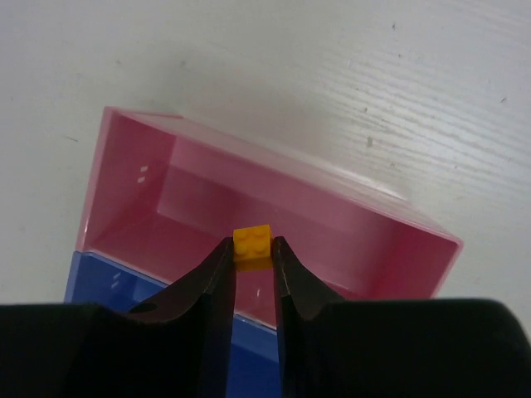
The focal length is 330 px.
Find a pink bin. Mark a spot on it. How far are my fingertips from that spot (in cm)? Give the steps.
Where the fingertips would meet: pixel (255, 243), depth ~ 14.9 cm
Pink bin: pixel (176, 182), depth ~ 22.4 cm
Forward = object depth - fingertip depth = 22.4 - 14.9 = 7.5 cm
Right of the fingertips ~ -5.7 cm
Down from the fingertips ~ -3.2 cm
Straight-line distance = sqrt(forward**2 + right**2 + down**2) = sqrt(7.5**2 + (-5.7)**2 + (-3.2)**2) = 9.9 cm
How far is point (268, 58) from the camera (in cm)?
20.1
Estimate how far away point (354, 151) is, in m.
0.204
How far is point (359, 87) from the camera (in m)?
0.196
